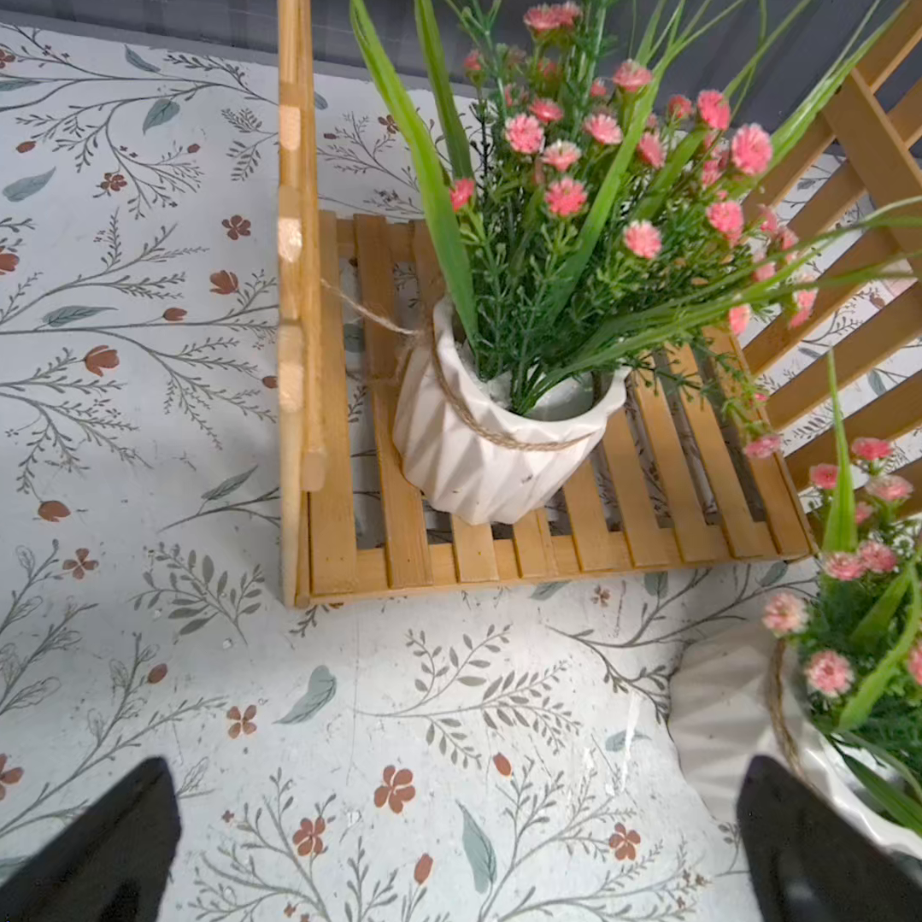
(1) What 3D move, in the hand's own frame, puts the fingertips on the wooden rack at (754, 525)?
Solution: 17.0 cm to the right, 9.0 cm down, 21.0 cm forward
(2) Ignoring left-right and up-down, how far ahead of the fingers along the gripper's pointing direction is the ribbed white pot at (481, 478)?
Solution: approximately 14.8 cm
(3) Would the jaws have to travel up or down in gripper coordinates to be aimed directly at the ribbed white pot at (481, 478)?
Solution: down
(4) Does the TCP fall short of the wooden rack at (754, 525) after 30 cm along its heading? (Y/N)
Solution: N
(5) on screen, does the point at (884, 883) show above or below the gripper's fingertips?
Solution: below
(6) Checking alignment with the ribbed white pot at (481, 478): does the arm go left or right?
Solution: right
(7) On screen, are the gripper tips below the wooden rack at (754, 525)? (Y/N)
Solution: Y
